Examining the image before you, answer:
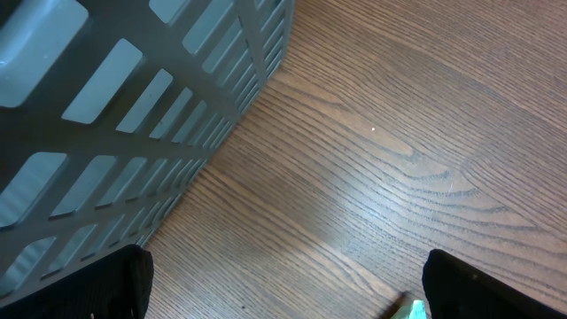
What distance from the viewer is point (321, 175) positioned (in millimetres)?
280

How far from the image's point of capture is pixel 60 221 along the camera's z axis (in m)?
0.116

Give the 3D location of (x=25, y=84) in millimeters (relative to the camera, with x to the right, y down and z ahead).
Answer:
(-63, -18, 69)

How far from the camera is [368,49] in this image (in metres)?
0.285

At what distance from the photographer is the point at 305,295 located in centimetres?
27.5

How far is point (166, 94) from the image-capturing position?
0.425 feet

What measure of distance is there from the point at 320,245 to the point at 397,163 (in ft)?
0.356

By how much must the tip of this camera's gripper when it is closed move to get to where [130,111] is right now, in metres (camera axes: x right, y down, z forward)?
(-0.060, -0.053, 0.018)

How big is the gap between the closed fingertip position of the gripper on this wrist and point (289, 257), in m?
0.192

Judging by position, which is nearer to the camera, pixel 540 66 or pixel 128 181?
pixel 128 181

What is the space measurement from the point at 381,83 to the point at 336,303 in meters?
0.217

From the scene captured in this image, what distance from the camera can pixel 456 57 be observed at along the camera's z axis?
281mm

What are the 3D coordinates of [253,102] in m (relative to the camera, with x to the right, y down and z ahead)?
(-0.031, -0.058, 0.289)

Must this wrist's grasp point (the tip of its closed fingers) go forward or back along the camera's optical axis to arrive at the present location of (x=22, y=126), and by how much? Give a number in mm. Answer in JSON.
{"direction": "back", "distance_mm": 20}

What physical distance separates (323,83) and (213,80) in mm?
146

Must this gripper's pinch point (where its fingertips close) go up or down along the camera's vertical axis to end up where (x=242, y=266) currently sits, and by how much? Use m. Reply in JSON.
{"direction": "down", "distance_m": 0.070}

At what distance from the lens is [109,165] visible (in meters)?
0.126

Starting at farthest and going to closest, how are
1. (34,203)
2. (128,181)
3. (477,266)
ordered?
(477,266) → (128,181) → (34,203)

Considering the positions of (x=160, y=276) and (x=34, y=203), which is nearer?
(x=34, y=203)

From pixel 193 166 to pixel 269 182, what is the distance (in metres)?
0.074

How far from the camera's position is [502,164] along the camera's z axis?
0.892ft

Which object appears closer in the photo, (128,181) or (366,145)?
(128,181)

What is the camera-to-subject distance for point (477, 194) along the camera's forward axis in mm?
271

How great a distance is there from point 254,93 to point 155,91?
0.508 ft

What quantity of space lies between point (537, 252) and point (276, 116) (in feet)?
0.906

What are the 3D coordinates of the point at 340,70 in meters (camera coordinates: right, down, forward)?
(0.055, -0.089, 0.285)

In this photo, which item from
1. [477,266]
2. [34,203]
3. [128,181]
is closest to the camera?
[34,203]
